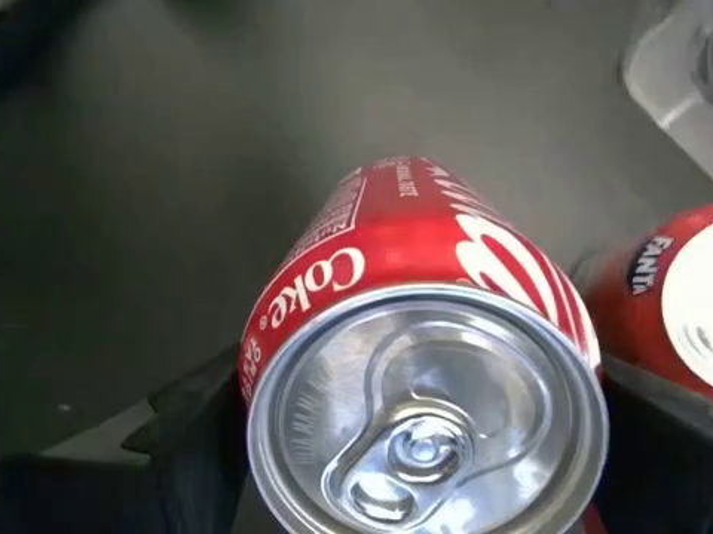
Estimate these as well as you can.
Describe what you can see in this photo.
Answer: A red and silver Coke can is close to the camera, between dark gripper parts, above a dark grey surface. Part of a red item with a Fanta label is at the right edge. A pale grey object is partly in view in the top right corner.
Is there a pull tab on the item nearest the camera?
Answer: Yes, it has a pull tab on its top.
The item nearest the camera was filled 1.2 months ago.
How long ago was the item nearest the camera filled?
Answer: It was filled 1.2 months ago.
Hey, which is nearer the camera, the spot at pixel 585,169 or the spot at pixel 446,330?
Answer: The spot at pixel 446,330.
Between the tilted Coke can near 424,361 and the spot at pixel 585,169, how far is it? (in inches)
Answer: 9.1 in or so.
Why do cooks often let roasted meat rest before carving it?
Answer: Resting helps the meat hold on to more of its juices when it is cut.
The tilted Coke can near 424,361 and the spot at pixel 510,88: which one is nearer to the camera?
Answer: Going with the tilted Coke can near 424,361.
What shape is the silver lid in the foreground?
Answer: Round, like a disc
